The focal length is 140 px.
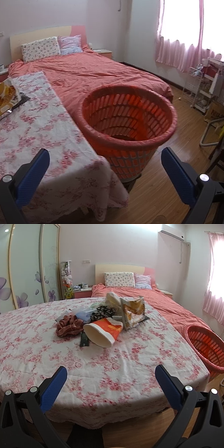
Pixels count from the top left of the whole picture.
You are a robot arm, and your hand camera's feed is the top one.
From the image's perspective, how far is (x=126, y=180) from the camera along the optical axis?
1.345ft

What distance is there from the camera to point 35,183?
73 mm

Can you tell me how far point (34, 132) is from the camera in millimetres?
246

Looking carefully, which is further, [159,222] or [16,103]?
[159,222]

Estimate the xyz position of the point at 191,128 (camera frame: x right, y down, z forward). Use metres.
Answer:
(0.959, 0.195, 1.422)

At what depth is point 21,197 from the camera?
2.07 inches

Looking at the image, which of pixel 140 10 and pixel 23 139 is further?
pixel 140 10

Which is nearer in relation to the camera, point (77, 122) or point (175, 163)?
point (175, 163)

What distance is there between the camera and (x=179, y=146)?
1.195 metres

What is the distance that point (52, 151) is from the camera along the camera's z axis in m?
0.214

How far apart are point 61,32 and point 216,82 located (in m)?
2.625

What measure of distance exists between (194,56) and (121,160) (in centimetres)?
230.1

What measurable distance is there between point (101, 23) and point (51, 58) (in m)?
1.499

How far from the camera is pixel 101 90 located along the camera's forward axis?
0.450 meters

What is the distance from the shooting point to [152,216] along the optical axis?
26.15 inches

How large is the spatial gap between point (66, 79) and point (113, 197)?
1115mm

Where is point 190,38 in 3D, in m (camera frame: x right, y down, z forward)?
(1.367, -1.257, 1.791)
